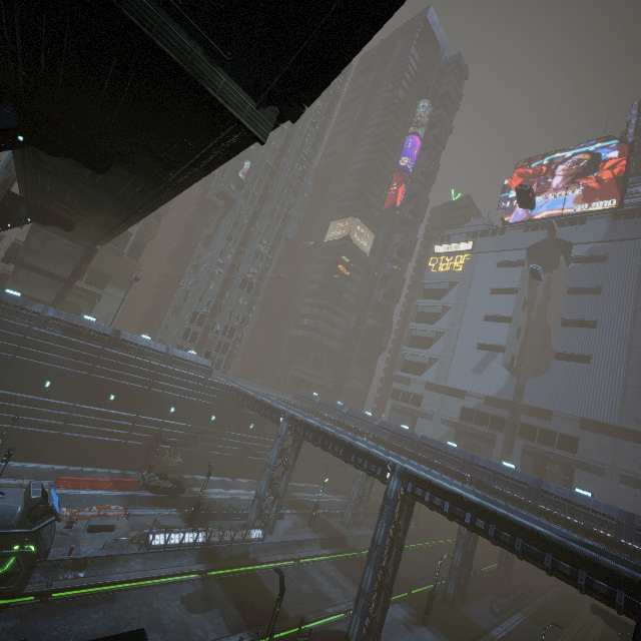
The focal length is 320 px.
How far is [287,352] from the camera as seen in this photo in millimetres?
76188

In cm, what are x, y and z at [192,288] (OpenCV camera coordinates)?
(-2245, -555, 5634)

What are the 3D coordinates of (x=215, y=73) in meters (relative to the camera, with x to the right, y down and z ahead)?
(-2.07, -4.88, 6.34)

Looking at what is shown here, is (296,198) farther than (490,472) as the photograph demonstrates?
Yes

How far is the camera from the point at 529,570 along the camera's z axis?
48969 millimetres

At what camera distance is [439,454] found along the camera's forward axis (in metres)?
35.8

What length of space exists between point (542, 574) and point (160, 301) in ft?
264

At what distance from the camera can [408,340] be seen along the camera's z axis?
78.1 m

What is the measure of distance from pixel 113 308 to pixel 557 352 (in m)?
72.5

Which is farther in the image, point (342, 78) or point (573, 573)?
point (342, 78)

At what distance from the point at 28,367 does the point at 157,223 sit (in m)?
31.6

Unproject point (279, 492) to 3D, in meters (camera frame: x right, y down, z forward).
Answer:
(-4.15, 17.59, 32.81)

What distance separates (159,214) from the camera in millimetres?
53938

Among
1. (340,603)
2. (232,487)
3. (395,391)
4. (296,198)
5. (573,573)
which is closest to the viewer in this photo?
(573,573)

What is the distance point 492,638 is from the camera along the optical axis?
27.8m

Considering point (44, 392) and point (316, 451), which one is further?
point (316, 451)

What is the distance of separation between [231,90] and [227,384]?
39889mm

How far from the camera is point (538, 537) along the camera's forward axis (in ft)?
54.3

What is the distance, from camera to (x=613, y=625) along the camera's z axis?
1118 inches

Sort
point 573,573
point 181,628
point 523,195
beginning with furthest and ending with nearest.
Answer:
1. point 523,195
2. point 181,628
3. point 573,573

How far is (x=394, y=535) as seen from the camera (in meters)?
22.8

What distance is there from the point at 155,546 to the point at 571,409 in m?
57.2

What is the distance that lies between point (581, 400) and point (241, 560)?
5213 centimetres
